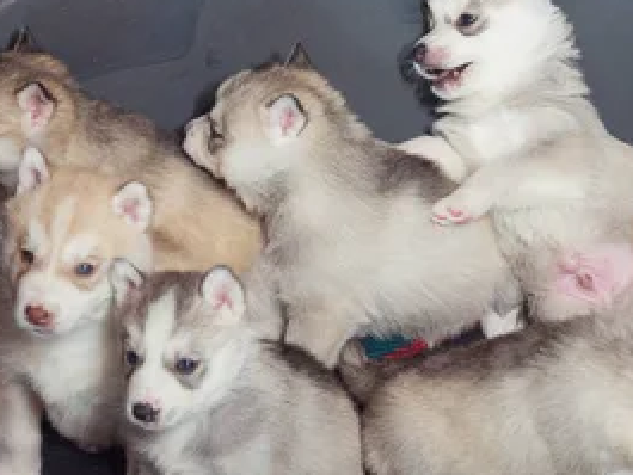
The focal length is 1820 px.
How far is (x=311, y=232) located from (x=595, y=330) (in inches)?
15.6

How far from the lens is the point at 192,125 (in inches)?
91.5

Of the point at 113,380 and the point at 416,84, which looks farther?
the point at 416,84

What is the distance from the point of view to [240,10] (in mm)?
2544

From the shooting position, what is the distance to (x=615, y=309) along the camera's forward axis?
2.24 m

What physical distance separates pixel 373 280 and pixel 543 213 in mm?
230

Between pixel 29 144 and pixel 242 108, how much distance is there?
27cm

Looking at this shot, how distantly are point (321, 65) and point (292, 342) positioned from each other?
19.7 inches

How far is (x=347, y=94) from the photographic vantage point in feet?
8.60

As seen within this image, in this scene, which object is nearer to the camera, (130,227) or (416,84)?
(130,227)

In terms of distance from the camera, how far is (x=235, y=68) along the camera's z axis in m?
2.58

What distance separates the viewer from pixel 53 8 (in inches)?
95.8

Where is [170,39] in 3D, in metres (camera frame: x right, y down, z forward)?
(-0.20, -0.27, 2.54)

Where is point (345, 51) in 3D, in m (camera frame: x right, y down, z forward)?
(0.04, -0.26, 2.59)

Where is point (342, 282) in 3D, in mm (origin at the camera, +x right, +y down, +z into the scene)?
(32, 56, 2244)

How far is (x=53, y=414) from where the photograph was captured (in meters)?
2.14

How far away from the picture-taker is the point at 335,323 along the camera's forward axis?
2.27 m

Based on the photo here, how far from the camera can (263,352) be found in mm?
1978

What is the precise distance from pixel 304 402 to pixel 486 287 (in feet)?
1.34

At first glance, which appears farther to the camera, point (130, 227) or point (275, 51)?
point (275, 51)

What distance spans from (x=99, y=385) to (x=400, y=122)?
0.75 m
